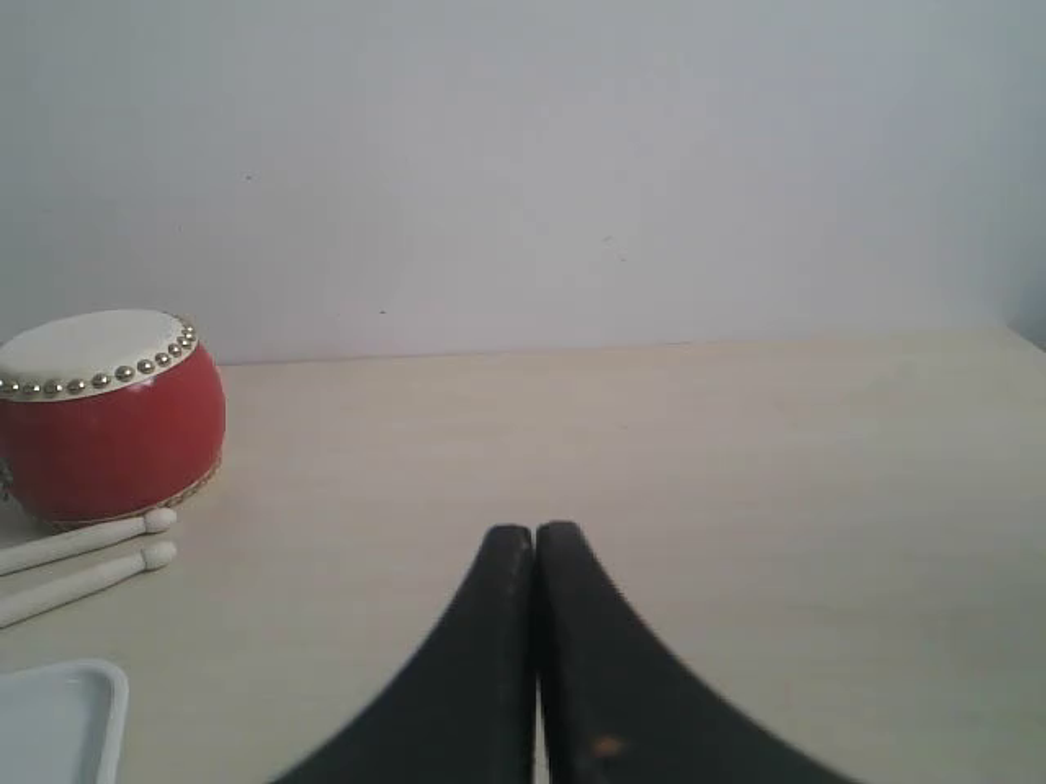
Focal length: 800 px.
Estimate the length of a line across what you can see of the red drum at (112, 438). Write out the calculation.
Real size ≈ 13.9 cm
Edges: (112, 311), (112, 518)
Size in the image = 518 - 311 = 207 px
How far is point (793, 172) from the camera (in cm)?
63.8
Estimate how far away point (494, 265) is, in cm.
66.8
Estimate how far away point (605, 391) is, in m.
0.641
